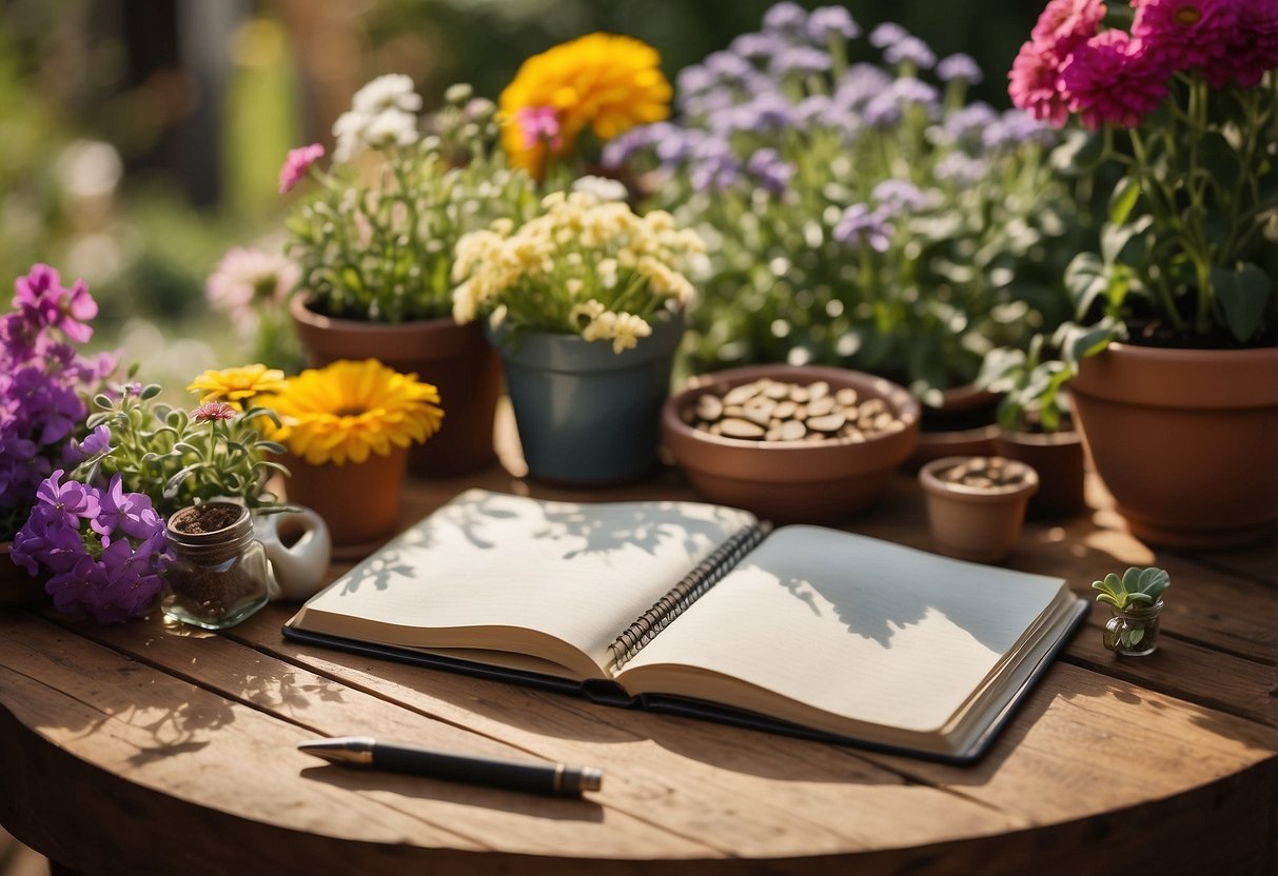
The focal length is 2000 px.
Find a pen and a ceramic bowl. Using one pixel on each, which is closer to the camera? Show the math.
Pen: at (456, 767), depth ≈ 95.9 cm
Ceramic bowl: at (790, 462), depth ≈ 116.8 cm
Depths: 95.9 < 116.8
Answer: pen
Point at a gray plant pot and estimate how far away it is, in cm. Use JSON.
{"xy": [588, 402], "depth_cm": 124.2}
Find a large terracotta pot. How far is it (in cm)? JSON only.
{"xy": [431, 365], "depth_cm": 125.3}
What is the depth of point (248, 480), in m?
1.10
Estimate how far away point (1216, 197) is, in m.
1.15
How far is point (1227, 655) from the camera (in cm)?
106.6
